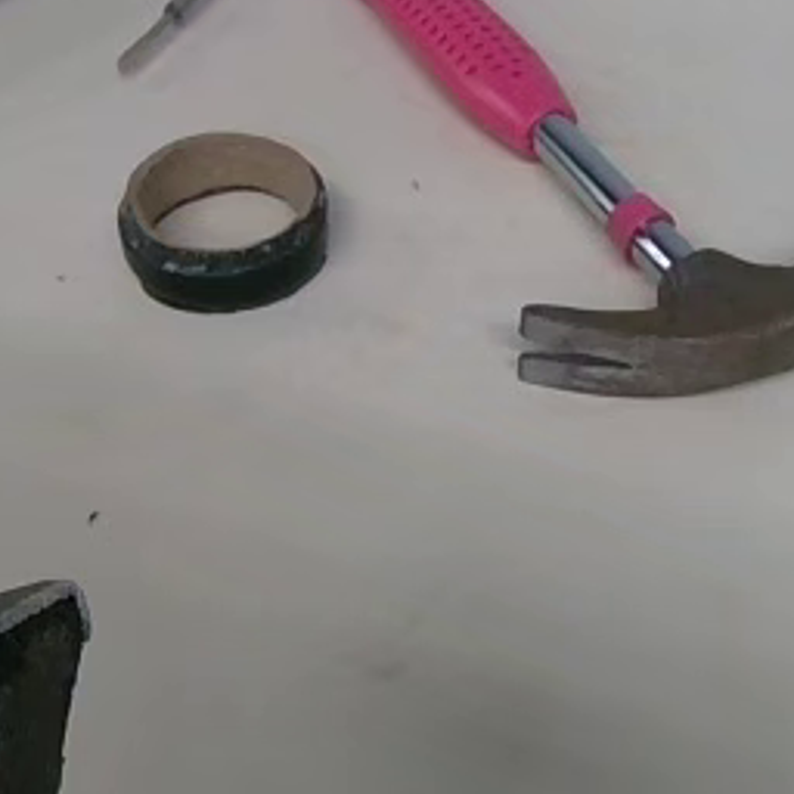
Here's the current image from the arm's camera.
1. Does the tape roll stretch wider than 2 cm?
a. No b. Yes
b.
